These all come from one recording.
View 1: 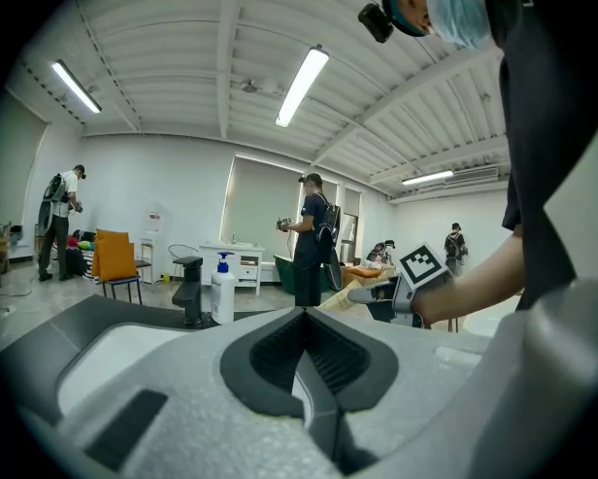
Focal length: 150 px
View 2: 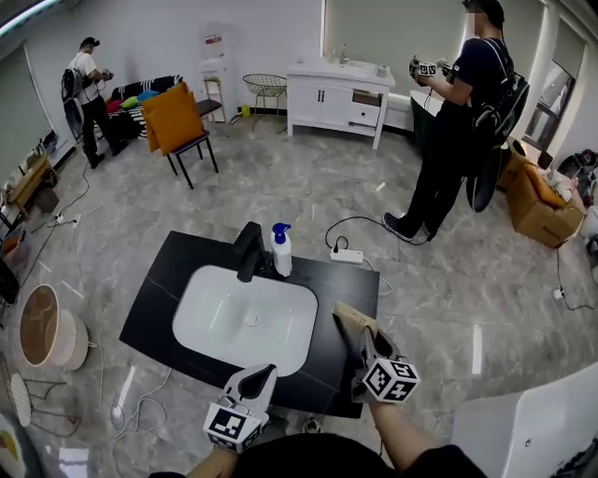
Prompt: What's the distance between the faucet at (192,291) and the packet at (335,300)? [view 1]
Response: My estimate is 32 cm.

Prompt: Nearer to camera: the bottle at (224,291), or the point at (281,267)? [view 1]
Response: Pretty sure it's the bottle at (224,291).

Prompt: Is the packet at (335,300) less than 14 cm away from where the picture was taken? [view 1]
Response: No

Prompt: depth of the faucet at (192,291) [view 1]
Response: About 28 cm.

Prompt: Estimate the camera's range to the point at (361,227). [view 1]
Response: Its depth is about 399 cm.

